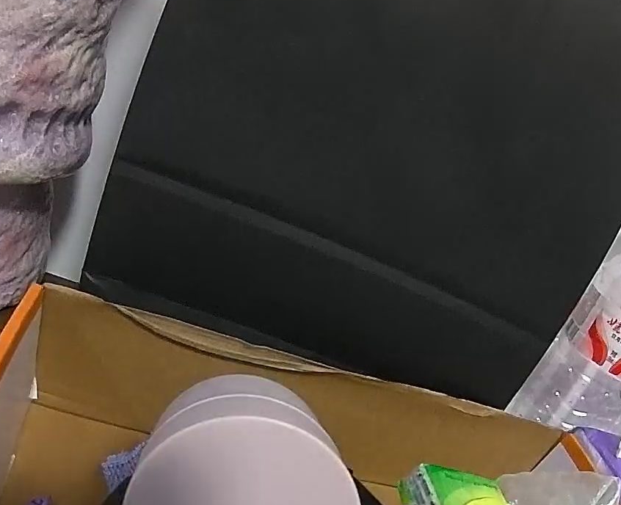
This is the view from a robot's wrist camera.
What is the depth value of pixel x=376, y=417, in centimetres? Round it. 29 cm
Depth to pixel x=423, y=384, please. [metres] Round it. 0.30 m
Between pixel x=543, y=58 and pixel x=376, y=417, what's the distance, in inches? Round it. 8 in
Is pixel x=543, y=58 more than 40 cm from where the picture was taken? No
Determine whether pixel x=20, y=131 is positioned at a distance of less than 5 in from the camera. No
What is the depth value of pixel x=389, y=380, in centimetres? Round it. 30 cm
